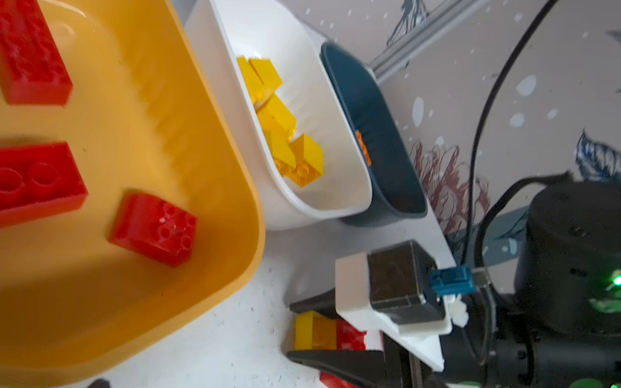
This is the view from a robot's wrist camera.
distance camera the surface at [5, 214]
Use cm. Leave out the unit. 12.8
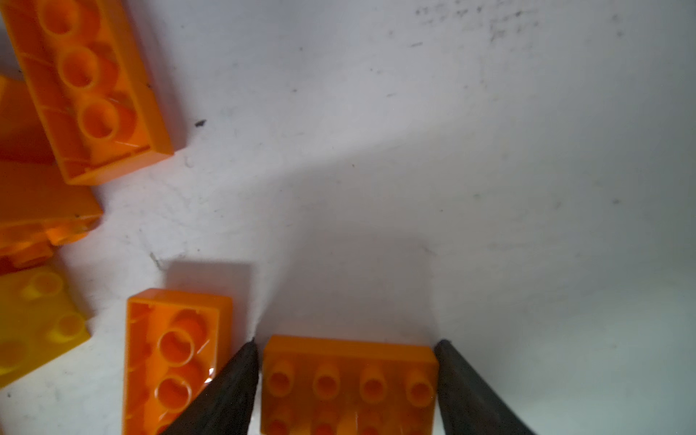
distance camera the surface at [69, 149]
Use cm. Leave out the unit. 8.1
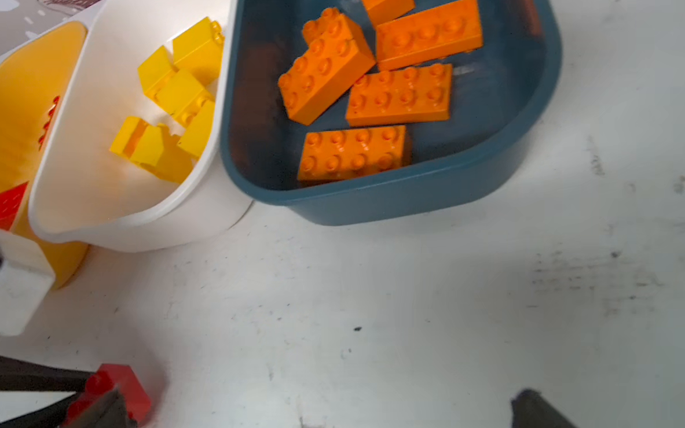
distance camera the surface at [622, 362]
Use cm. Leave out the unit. 16.8
